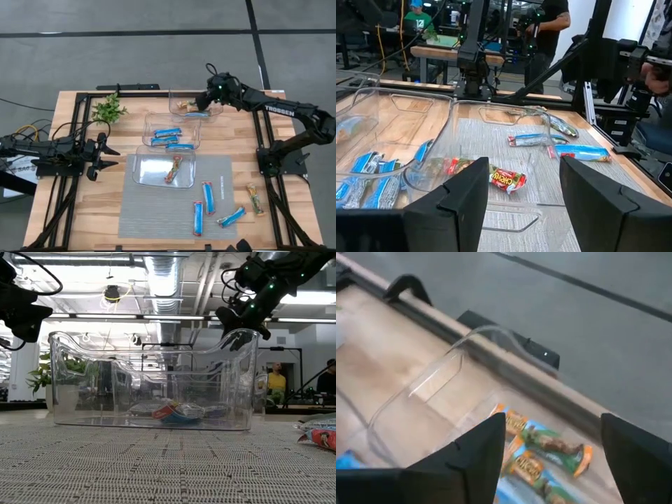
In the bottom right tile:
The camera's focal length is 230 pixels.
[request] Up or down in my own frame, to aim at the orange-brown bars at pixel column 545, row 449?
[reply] Down.
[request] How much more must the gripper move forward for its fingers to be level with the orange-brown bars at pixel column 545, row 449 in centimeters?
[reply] About 15.2 centimeters.
